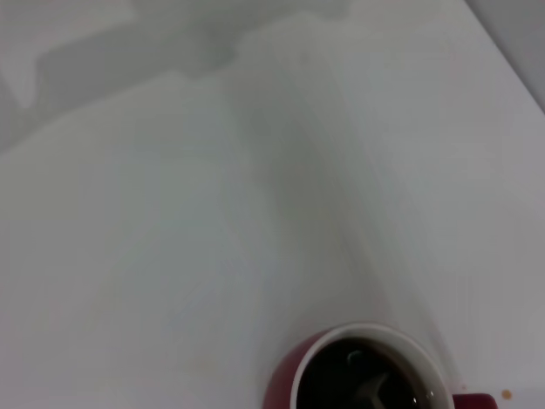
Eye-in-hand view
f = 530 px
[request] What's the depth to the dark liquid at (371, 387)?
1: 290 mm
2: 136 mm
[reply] 1: 290 mm
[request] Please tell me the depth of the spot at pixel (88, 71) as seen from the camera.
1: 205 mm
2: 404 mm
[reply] 2: 404 mm
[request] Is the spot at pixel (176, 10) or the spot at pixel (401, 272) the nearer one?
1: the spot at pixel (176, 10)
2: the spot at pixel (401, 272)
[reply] 2: the spot at pixel (401, 272)
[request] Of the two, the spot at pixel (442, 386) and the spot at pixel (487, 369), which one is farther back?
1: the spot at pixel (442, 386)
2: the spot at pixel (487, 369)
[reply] 2: the spot at pixel (487, 369)
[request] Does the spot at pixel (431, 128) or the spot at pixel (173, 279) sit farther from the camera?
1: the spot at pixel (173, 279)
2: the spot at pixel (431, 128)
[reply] 2: the spot at pixel (431, 128)
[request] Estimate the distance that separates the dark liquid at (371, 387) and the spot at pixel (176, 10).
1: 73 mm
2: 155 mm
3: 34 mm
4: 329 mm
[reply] 4: 329 mm
